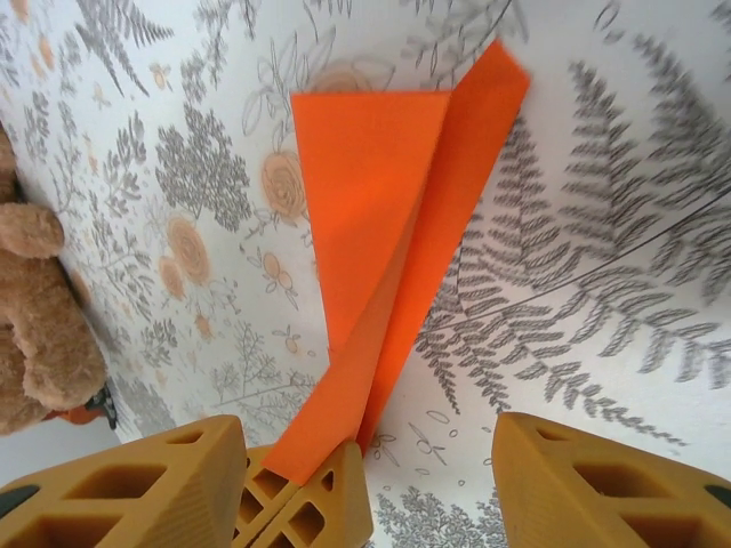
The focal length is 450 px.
side-to-side offset of the floral cloth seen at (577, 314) from fingertips
Report lengths in inches. A rough figure will do. Number only. Use signs: + is right.
2
nearest to the jaws — the brown plush teddy bear or the orange paper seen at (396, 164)?
orange paper
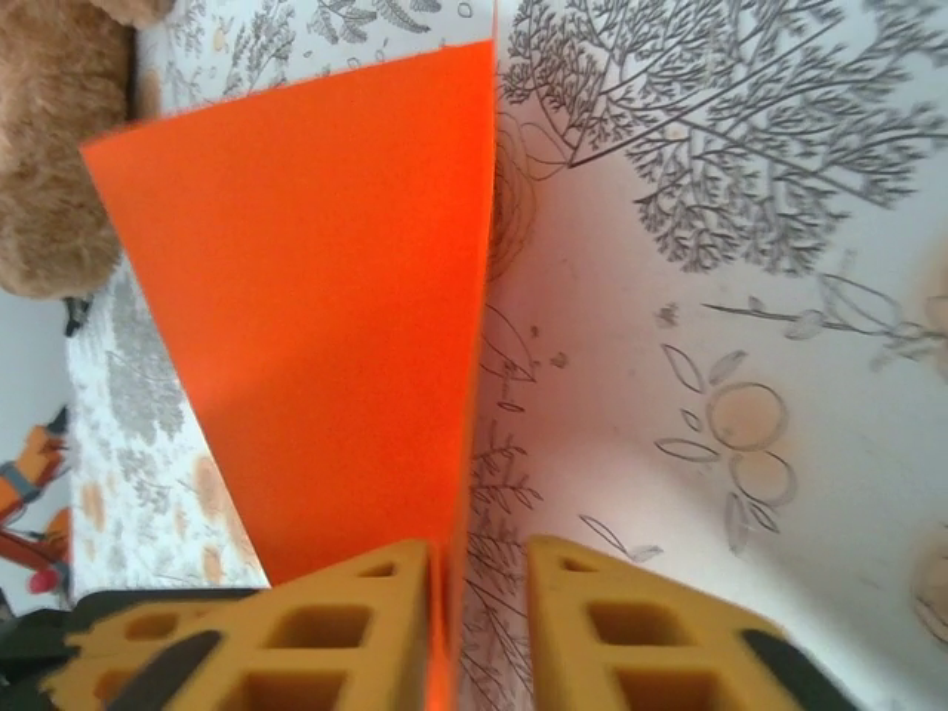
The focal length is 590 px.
side-to-side offset of the brown plush teddy bear from fingertips
Report lengths in inches. A rough figure will do. Number only. Use signs: + is right.
-8
